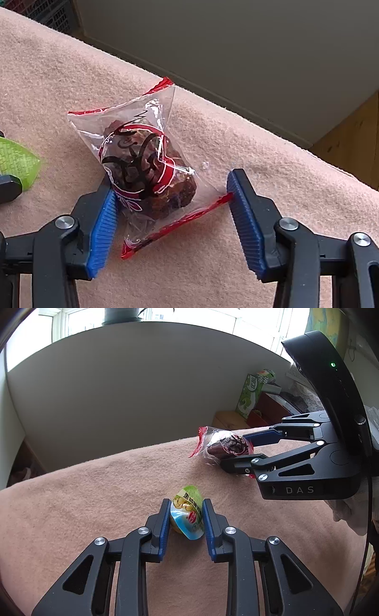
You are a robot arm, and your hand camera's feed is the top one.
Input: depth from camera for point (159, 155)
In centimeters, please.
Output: Depth: 9.9 centimeters.
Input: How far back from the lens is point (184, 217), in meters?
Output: The depth is 0.109 meters.
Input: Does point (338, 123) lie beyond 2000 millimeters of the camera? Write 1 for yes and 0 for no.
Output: 0
